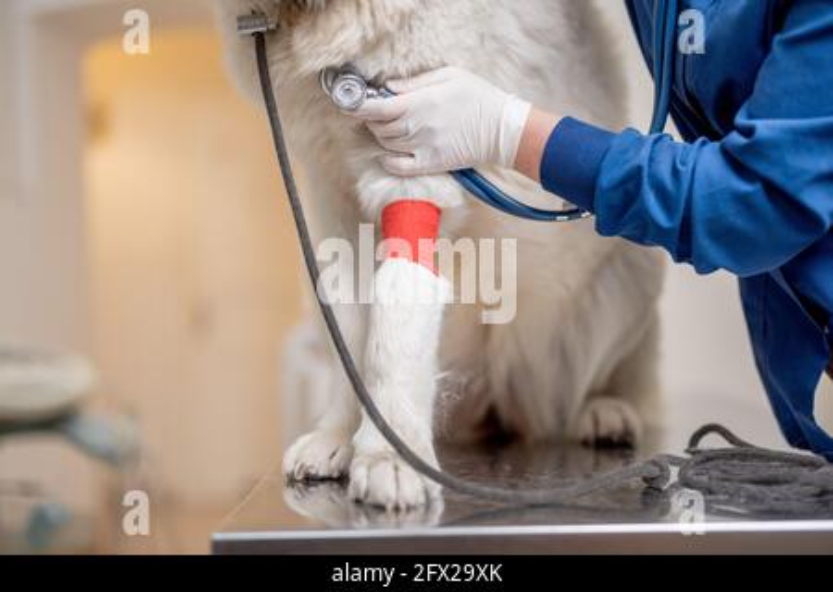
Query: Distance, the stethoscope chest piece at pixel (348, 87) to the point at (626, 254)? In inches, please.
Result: 19.1 in
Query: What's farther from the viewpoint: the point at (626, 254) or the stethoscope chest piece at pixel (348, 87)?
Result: the point at (626, 254)
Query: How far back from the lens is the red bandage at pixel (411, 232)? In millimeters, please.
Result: 1353 mm
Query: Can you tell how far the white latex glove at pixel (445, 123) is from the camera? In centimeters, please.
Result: 134.9 cm
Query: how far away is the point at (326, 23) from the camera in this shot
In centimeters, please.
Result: 134.8 cm
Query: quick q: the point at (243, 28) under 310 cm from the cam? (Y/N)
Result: Y
